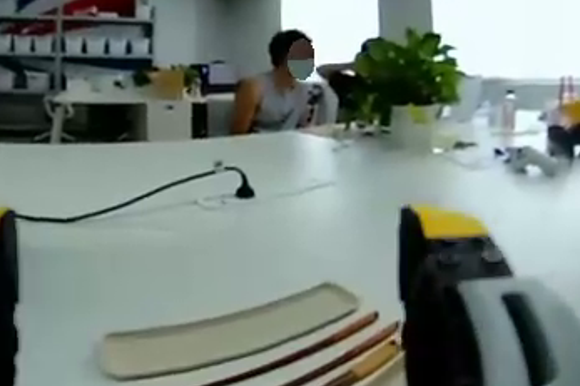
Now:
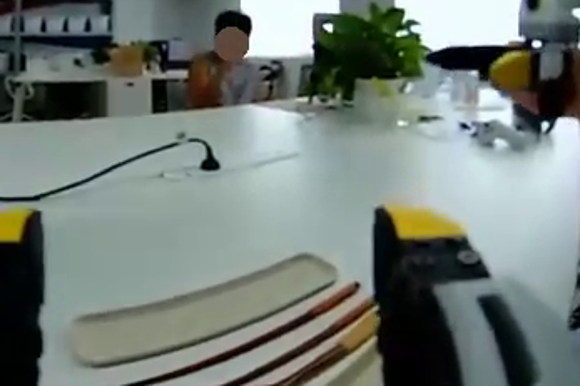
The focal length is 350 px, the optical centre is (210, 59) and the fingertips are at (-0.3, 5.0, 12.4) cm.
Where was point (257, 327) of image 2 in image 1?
[274, 352]
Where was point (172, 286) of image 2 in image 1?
[198, 310]
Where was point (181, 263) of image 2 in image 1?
[208, 288]
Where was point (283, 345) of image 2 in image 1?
[298, 369]
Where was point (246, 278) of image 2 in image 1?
[269, 305]
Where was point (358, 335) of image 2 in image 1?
[372, 362]
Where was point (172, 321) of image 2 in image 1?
[195, 342]
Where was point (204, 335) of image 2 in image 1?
[224, 356]
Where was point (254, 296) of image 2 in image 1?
[275, 322]
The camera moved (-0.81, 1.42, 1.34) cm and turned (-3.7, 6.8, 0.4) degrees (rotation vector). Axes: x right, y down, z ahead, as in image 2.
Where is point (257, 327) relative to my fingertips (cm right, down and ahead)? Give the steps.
Match in image 1: (274, 352)
Lens distortion: too large to triangulate
Estimated depth: about 21.4 cm
Right of the camera: about 3.6 cm
Down from the camera: about 21.1 cm
Offset = (right, down, depth) - fingertips = (3.6, 21.1, 21.4) - (-0.3, 5.0, 12.4) = (3.9, 16.1, 9.0) cm
Would closing now pinch that exact spot? no
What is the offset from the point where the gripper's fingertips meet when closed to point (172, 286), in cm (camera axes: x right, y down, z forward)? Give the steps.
Match in image 1: (198, 310)
Lens distortion: too large to triangulate
Estimated depth: about 27.4 cm
Right of the camera: about -3.5 cm
Down from the camera: about 21.1 cm
Offset = (right, down, depth) - fingertips = (-3.5, 21.1, 27.4) - (-0.3, 5.0, 12.4) = (-3.2, 16.1, 15.0) cm
Would closing now pinch that exact spot? no
